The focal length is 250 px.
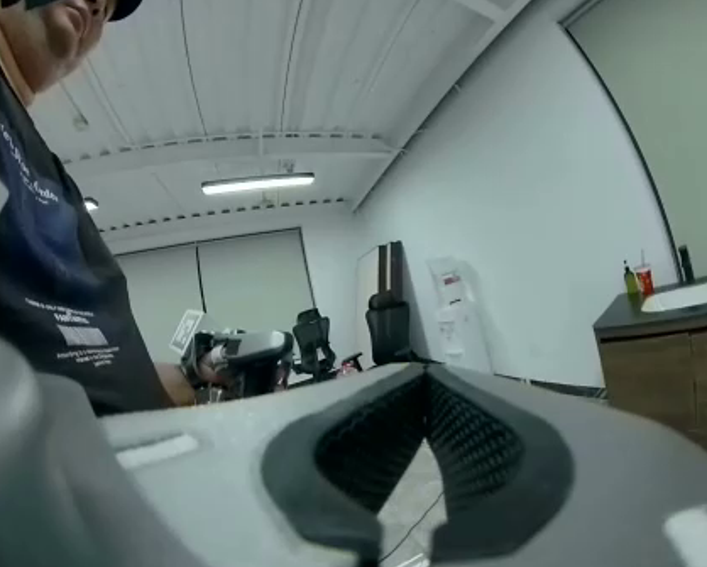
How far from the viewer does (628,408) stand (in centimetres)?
64.7

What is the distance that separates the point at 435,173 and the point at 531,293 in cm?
147.3

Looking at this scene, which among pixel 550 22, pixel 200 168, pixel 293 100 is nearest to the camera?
pixel 550 22

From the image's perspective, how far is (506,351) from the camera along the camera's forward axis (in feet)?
6.281

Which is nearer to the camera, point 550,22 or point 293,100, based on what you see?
point 550,22

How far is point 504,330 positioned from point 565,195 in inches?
47.94

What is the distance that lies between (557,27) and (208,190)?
125.33 inches

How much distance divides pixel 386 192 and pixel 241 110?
80.39 inches

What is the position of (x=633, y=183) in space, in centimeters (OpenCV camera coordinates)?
(136.6, -45.8, 71.2)

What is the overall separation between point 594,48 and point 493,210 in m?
1.380

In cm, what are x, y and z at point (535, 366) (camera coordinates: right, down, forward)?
(135.8, 71.0, 165.1)

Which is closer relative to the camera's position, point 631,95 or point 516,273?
point 631,95

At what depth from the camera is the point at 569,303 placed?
4.173ft

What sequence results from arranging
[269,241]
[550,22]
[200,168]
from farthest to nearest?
1. [269,241]
2. [200,168]
3. [550,22]

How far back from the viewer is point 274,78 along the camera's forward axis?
1.608 m

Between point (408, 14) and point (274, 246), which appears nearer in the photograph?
point (408, 14)

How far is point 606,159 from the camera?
0.808 m

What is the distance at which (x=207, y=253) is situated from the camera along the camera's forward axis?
3.984m

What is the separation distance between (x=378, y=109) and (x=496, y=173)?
1.346 meters

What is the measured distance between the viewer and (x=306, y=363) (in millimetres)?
3268

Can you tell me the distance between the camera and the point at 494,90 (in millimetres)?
1343

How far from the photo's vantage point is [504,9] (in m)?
0.847

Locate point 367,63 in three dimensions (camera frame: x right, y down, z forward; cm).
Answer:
(0.9, -167.1, 155.8)
